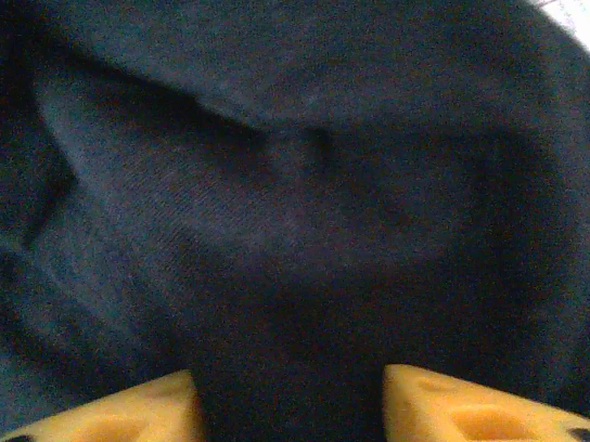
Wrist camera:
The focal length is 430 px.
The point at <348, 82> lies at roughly 8.8 cm from the camera.
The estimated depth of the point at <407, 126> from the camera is 9.1 cm.
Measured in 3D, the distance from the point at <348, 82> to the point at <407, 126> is 1.6 cm.
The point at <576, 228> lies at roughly 9.2 cm from the camera.
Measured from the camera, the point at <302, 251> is 8.5 cm away.
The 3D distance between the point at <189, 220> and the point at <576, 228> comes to 8.3 cm.
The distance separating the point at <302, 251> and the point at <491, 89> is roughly 5.5 cm.
